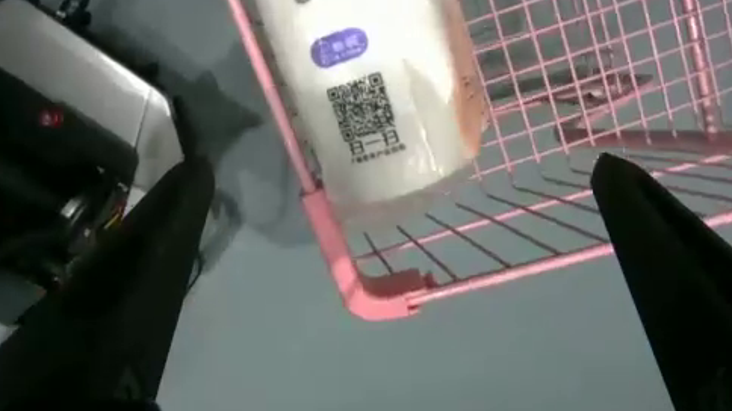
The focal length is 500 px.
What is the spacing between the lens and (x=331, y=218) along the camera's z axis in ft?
0.94

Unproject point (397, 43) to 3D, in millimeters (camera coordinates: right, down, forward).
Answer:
(15, -82, 246)

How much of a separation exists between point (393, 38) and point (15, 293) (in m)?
0.88

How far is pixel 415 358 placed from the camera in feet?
3.37

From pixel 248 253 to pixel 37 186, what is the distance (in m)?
0.36

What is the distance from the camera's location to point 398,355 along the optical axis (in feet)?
3.35

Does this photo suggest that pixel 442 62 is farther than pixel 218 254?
No

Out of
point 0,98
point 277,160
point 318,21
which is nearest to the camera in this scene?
point 318,21

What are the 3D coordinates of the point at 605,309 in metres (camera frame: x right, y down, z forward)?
(0.491, 0.213, 1.019)

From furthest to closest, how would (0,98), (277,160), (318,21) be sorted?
(277,160) > (0,98) > (318,21)

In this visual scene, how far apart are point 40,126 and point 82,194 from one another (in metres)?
0.12

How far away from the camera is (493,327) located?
1016mm

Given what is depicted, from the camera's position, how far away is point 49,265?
821 mm

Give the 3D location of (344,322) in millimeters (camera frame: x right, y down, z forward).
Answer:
(-45, 235, 993)

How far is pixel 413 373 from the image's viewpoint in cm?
103.7

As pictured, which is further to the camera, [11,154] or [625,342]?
[625,342]

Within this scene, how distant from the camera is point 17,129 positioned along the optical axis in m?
0.70

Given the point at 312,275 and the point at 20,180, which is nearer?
the point at 20,180

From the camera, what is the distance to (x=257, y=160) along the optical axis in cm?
88.3

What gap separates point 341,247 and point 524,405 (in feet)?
3.17

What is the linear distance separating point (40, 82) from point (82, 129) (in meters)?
0.08

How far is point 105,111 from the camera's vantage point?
0.69 metres

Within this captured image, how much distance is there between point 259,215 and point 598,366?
0.78 metres
